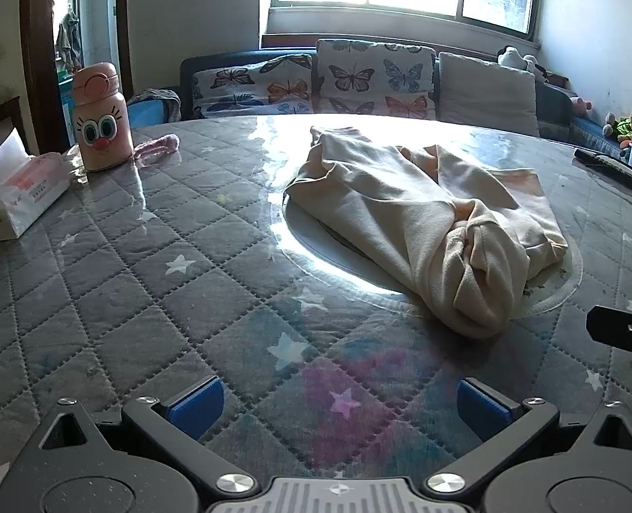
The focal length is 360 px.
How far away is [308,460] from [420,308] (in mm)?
119

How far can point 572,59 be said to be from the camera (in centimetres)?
177.6

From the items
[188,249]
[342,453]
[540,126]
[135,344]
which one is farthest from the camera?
[540,126]

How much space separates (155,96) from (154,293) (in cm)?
163.1

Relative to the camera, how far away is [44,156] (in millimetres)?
355

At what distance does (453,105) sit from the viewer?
5.545 feet

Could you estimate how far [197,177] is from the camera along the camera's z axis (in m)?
0.40

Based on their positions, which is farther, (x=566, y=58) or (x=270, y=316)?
(x=566, y=58)

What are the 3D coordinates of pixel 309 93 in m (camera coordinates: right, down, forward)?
(-0.043, -0.810, 1.667)

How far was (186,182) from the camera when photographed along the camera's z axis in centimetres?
38.7

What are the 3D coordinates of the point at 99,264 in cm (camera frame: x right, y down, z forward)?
(-18.3, 0.2, 26.7)

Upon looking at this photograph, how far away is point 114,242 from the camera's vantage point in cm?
29.2

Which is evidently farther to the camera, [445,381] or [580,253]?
[580,253]

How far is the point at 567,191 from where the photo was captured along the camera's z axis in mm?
412

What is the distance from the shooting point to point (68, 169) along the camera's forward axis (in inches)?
17.91

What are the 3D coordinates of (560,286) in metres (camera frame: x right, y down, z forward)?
(0.193, 0.019, 0.240)

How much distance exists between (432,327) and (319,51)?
1776mm

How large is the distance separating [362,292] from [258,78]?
1.69 meters

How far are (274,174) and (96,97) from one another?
0.28 m

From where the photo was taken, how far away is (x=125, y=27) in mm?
1581

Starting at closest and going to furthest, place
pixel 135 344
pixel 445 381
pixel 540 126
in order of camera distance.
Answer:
pixel 445 381 < pixel 135 344 < pixel 540 126

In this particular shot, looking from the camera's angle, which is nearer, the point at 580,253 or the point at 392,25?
the point at 580,253

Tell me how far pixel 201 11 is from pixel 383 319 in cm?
209.0
